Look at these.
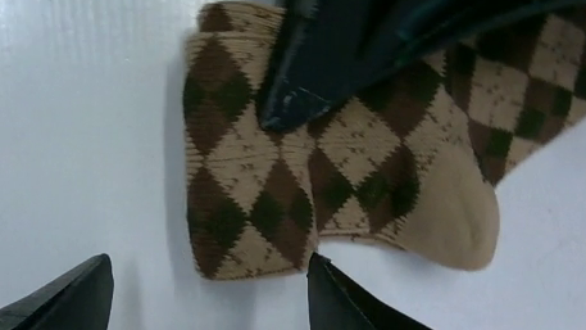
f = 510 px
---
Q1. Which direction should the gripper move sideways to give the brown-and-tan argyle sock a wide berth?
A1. Left

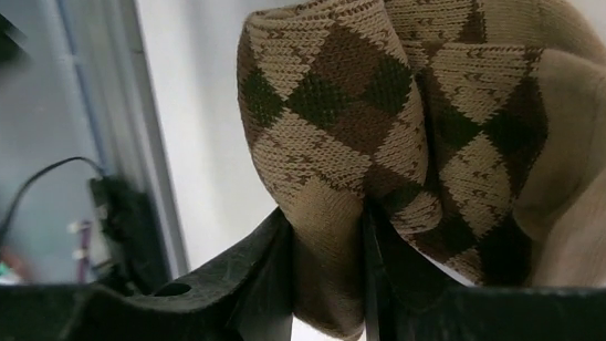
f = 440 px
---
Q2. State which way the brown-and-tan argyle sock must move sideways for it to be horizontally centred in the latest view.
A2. Left

